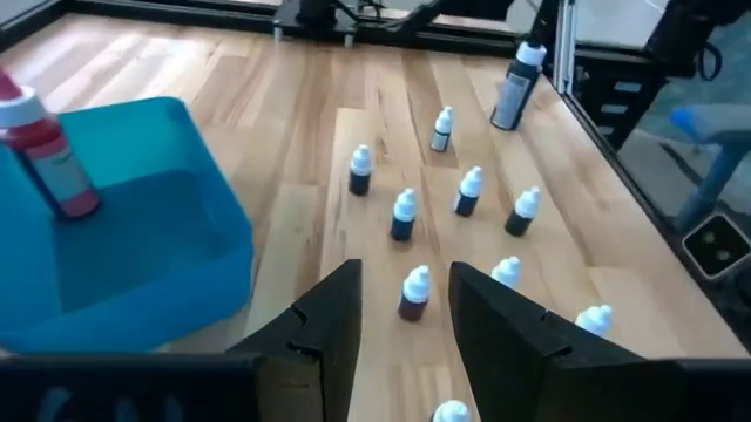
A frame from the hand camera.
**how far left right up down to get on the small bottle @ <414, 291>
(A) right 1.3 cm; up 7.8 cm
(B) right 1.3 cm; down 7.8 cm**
B

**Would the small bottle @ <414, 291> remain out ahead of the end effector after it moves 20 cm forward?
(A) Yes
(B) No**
B

